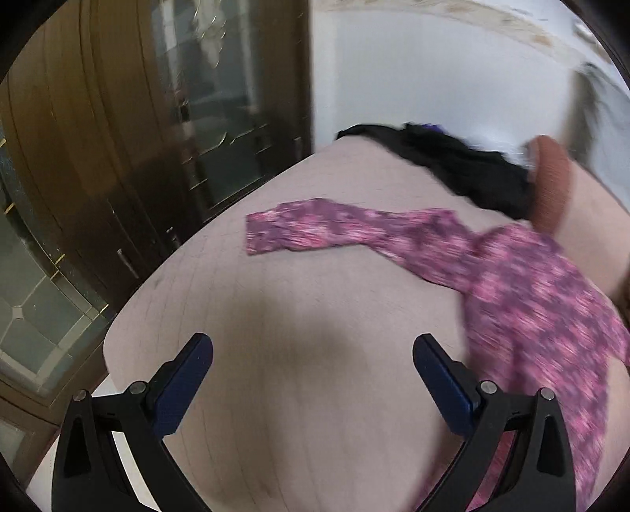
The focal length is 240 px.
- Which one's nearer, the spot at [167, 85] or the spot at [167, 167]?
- The spot at [167, 85]
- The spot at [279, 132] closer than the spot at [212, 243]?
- No
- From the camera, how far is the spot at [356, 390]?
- 24.1cm
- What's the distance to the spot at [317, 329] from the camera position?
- 29.2cm
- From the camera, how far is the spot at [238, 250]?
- 38.3cm
